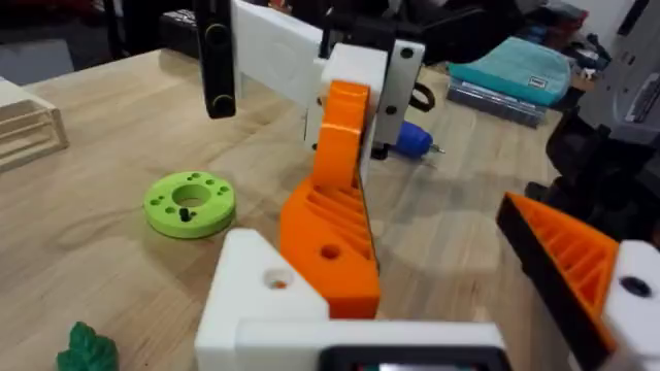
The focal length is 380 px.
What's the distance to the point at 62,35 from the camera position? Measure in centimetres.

273.6 centimetres.

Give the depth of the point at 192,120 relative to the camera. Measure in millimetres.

I'd say 544 millimetres.

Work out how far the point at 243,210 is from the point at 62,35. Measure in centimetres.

Straight line: 317.9 centimetres.

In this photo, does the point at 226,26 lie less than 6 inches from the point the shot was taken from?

no

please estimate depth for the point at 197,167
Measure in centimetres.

The depth is 45.8 centimetres.

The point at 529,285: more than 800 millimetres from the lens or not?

no

